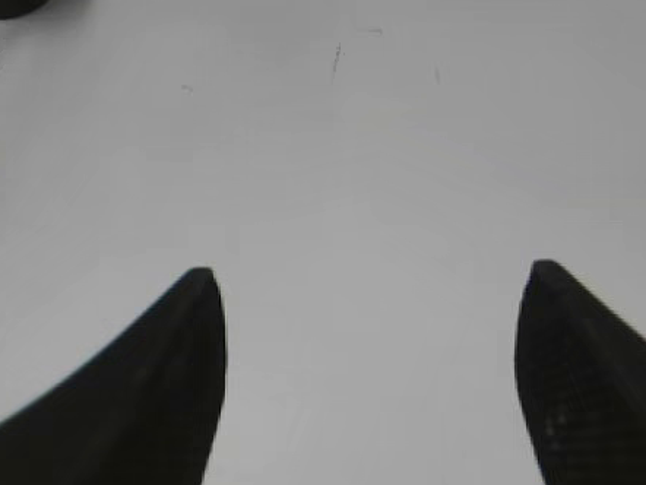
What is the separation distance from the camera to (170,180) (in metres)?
0.410

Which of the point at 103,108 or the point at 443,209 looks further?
the point at 103,108

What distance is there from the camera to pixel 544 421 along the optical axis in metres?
0.110

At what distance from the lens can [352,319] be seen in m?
0.357

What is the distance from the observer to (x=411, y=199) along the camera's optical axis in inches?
15.45

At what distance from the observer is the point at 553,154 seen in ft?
1.321

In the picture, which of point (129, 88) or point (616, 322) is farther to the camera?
point (129, 88)

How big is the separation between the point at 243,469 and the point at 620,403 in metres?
0.261

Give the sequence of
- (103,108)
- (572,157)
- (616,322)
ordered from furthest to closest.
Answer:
(103,108)
(572,157)
(616,322)

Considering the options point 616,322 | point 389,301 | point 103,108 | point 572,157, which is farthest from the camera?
point 103,108

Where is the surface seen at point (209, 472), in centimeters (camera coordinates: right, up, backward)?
(-4.7, -9.7, -32.4)

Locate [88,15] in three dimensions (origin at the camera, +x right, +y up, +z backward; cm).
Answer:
(-15.8, 15.4, -49.1)

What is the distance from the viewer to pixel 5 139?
0.434 metres

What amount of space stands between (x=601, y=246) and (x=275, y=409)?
0.185 meters

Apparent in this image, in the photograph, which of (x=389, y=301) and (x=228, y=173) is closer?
(x=389, y=301)

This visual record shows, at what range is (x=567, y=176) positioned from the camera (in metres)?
0.394

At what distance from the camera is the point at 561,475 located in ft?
0.340

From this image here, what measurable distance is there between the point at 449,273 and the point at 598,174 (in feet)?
0.357

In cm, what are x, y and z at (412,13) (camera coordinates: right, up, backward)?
(6.1, 15.6, -47.5)

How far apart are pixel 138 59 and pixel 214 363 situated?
391 mm

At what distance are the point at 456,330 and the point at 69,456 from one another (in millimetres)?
292

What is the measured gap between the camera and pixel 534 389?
11.3 cm

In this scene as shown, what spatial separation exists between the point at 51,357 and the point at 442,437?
0.185m
